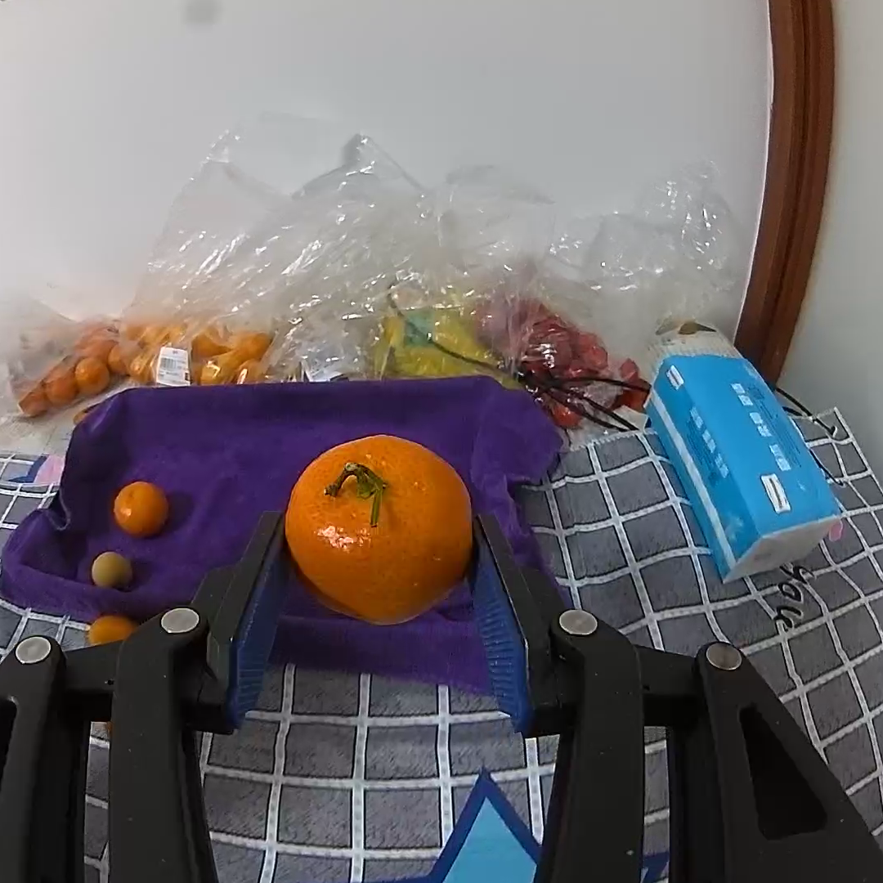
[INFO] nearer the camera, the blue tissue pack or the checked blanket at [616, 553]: blue tissue pack
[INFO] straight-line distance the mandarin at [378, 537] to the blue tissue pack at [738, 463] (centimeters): 26
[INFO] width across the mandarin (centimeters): 4
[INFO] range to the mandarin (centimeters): 10
